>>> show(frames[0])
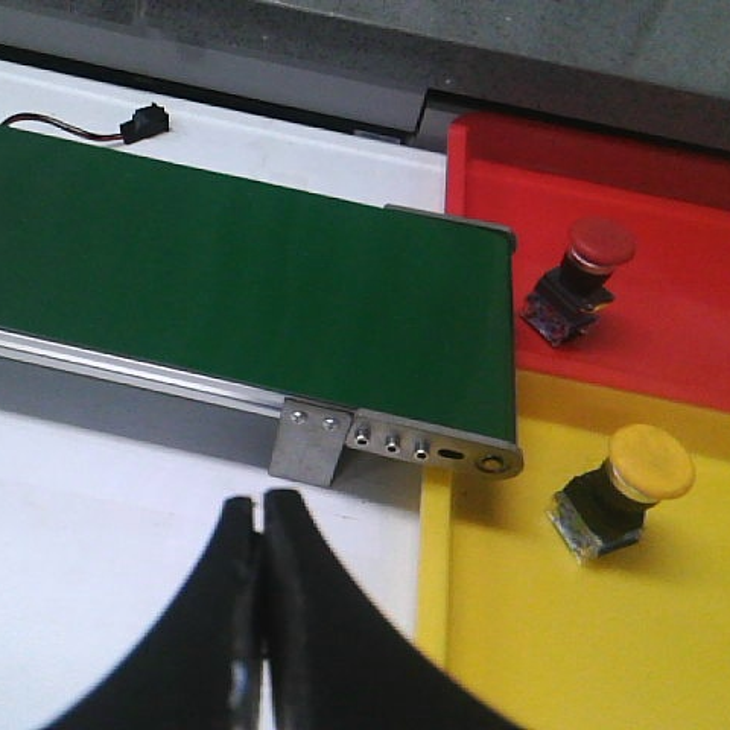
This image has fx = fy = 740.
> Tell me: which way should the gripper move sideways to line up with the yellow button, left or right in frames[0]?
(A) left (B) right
(B)
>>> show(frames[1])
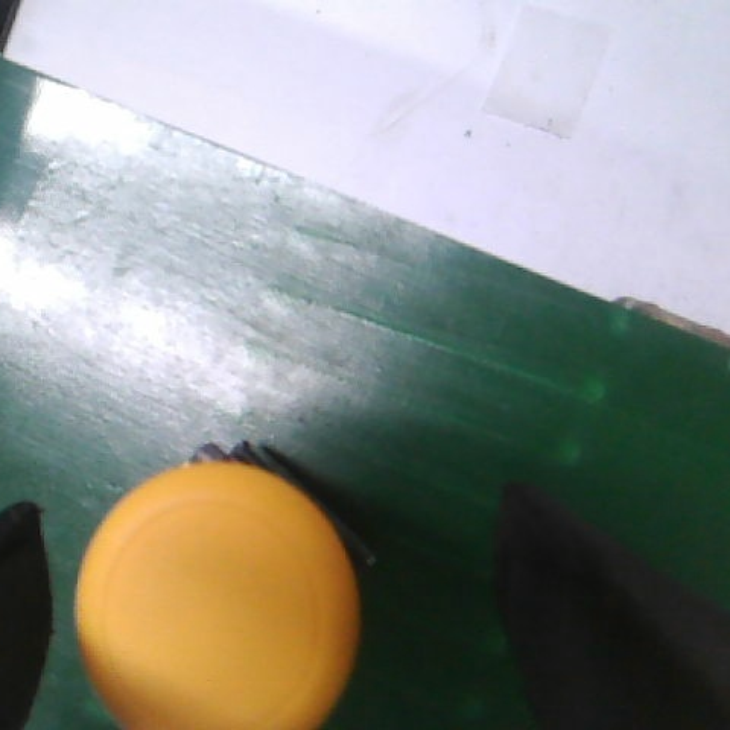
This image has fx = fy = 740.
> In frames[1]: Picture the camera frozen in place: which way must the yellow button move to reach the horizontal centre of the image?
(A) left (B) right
(B)
